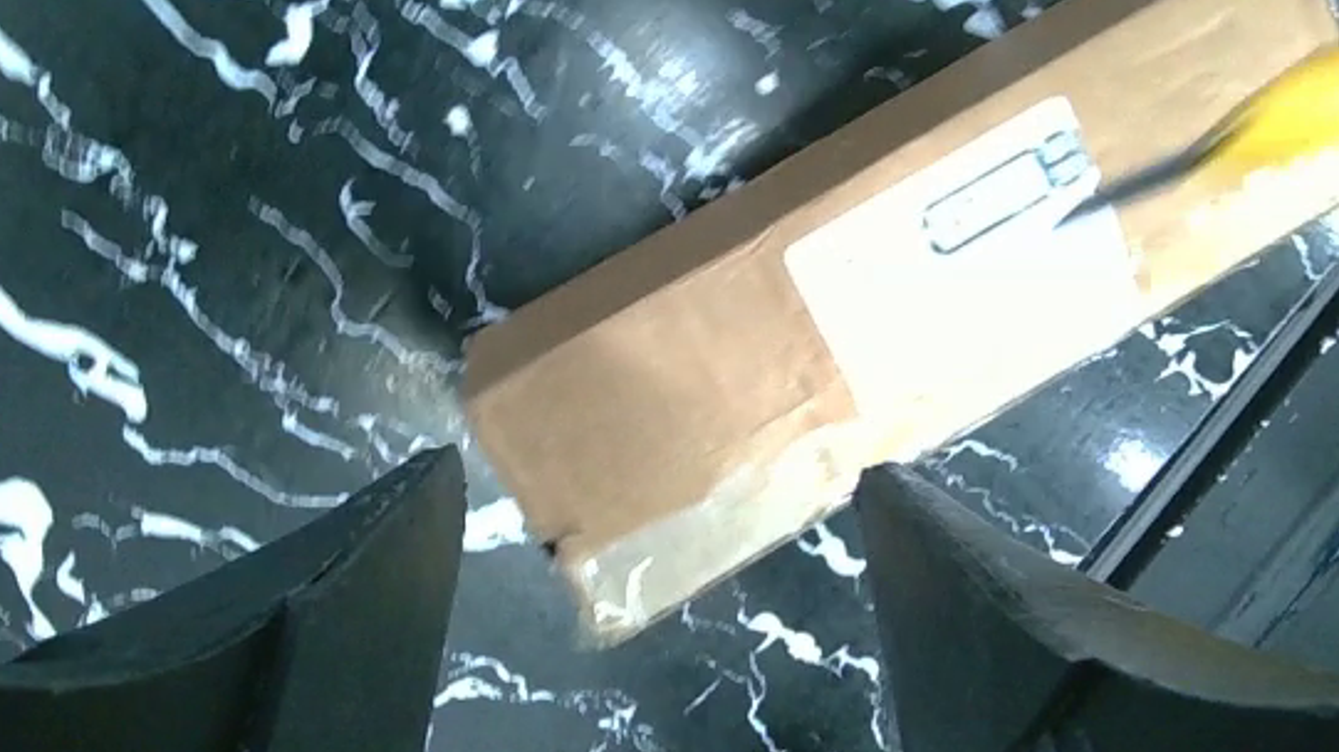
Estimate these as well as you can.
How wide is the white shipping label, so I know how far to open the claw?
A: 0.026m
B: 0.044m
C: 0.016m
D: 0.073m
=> D
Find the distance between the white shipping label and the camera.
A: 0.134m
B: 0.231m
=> B
